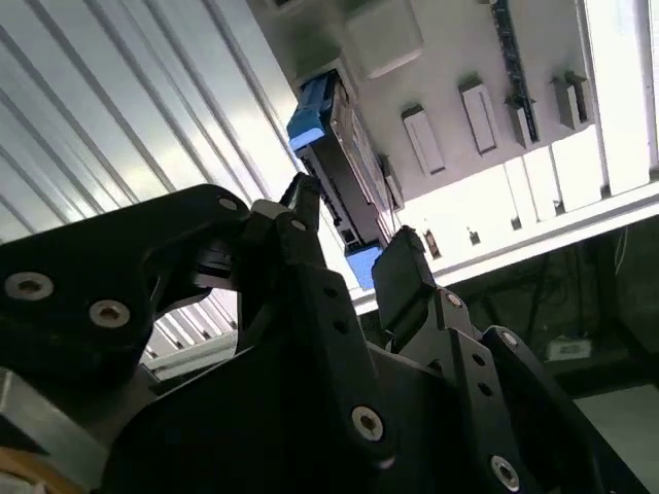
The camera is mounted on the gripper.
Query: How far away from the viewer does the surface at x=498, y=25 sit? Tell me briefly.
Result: The z-distance from the camera to the surface at x=498, y=25 is 0.286 m.
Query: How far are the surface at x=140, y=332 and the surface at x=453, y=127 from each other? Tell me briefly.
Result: Measured in 3D, the distance from the surface at x=140, y=332 to the surface at x=453, y=127 is 0.317 m.
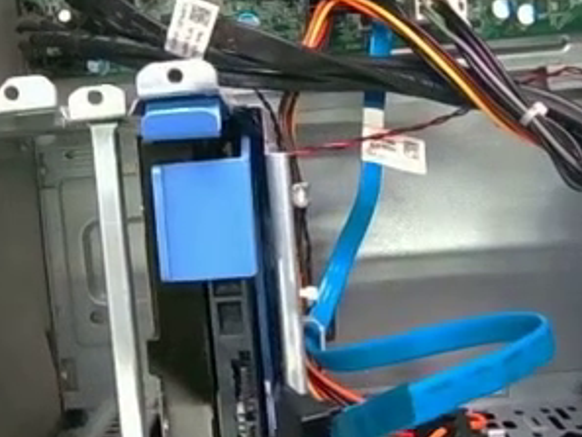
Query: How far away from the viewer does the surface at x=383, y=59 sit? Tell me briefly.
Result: The z-distance from the camera to the surface at x=383, y=59 is 0.258 m.
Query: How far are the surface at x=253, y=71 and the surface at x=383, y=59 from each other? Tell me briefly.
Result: Measured in 3D, the distance from the surface at x=253, y=71 to the surface at x=383, y=59 is 0.045 m.
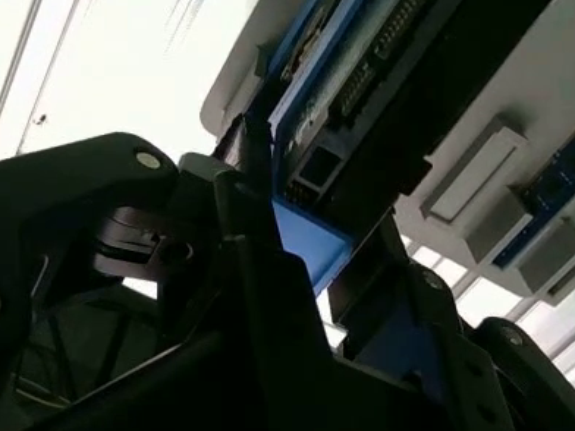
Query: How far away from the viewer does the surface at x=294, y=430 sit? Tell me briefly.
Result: The z-distance from the camera to the surface at x=294, y=430 is 0.065 m.
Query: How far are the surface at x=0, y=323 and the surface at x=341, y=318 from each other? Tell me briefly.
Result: Measured in 3D, the distance from the surface at x=0, y=323 to the surface at x=341, y=318 is 0.083 m.
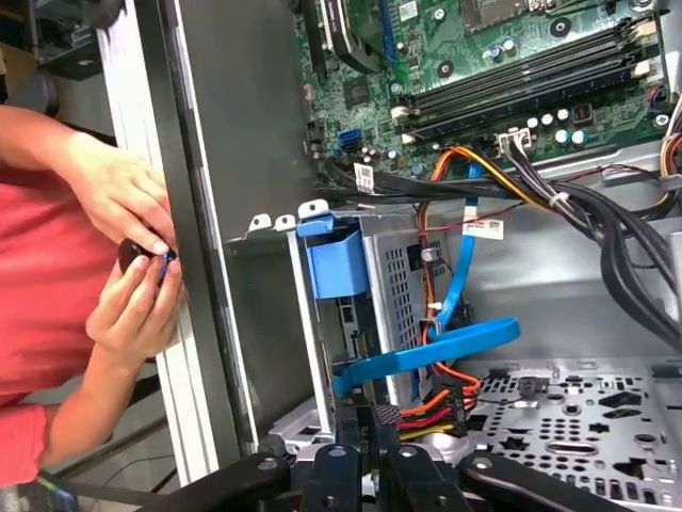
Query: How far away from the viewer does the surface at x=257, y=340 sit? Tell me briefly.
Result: The z-distance from the camera to the surface at x=257, y=340 is 0.250 m.
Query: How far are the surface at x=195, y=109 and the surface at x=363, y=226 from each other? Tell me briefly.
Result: Measured in 3D, the distance from the surface at x=195, y=109 to the surface at x=363, y=226 is 0.111 m.
